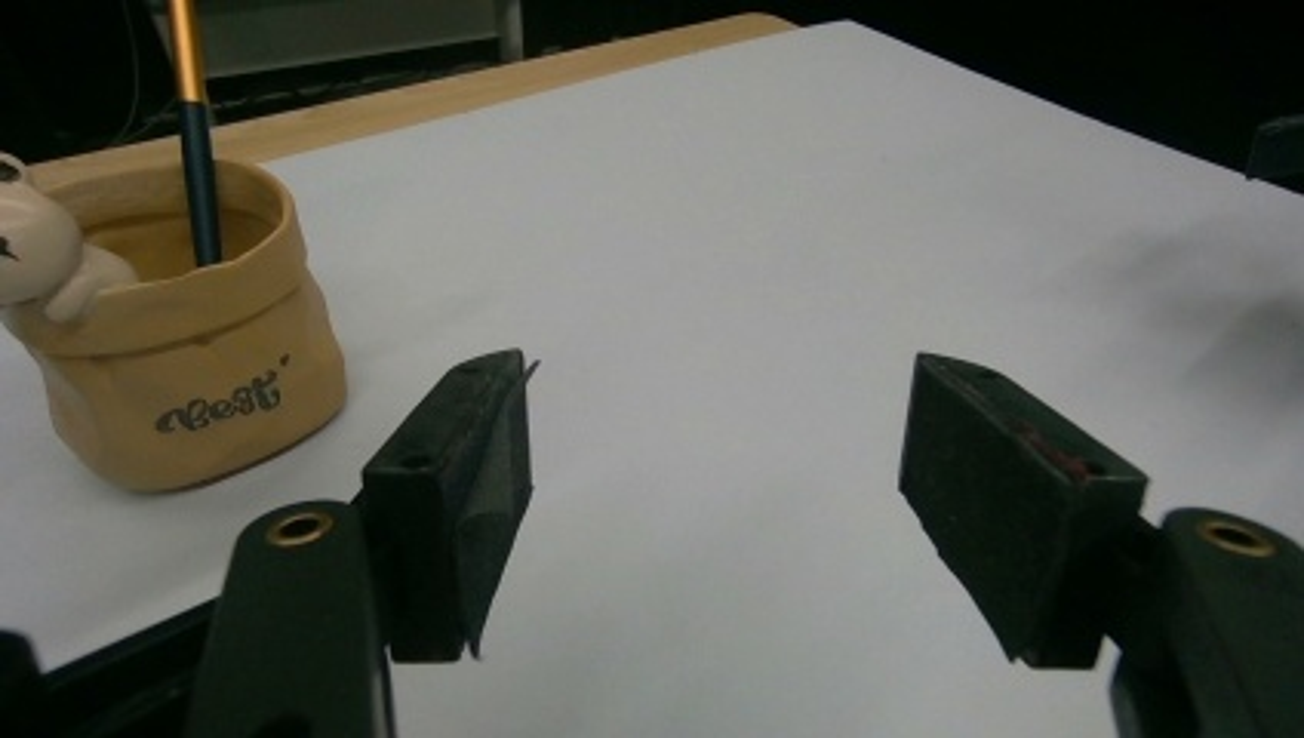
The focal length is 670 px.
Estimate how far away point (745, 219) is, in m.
0.355
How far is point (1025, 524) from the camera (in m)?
0.073
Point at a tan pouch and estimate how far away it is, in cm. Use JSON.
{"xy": [192, 376], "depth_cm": 18.6}
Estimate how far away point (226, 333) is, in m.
0.186
